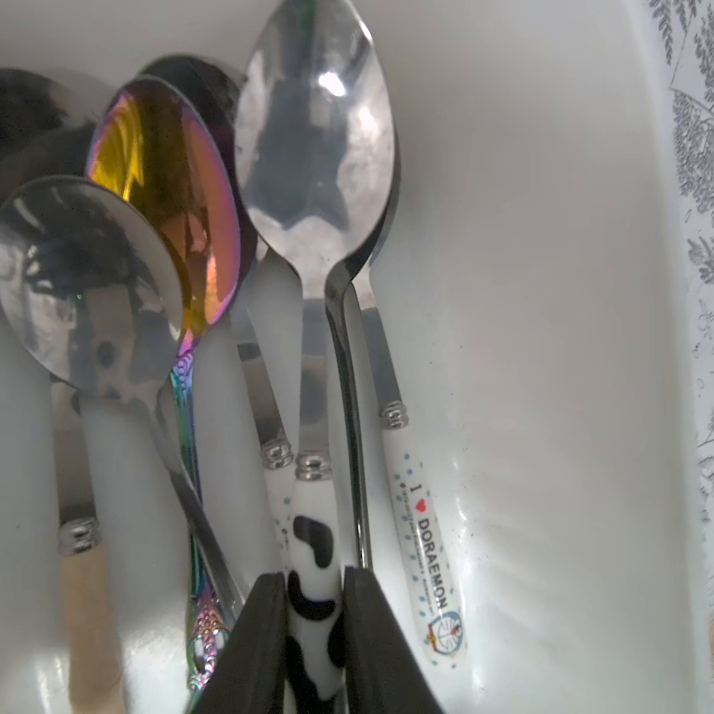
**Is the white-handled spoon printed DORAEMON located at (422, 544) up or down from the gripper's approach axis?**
Down

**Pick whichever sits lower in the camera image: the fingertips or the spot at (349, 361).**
The fingertips

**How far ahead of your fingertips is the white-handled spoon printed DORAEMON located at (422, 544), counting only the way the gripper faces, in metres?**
0.031 metres

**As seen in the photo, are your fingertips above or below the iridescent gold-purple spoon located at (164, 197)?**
Below

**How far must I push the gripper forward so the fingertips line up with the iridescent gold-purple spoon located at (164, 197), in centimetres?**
4.1 centimetres

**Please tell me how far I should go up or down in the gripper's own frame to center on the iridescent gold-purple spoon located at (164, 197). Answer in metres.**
0.077 metres up

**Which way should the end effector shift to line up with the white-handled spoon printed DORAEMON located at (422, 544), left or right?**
Right

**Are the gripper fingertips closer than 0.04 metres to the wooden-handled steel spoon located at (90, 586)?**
Nope

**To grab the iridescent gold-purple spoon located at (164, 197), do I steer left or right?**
Left

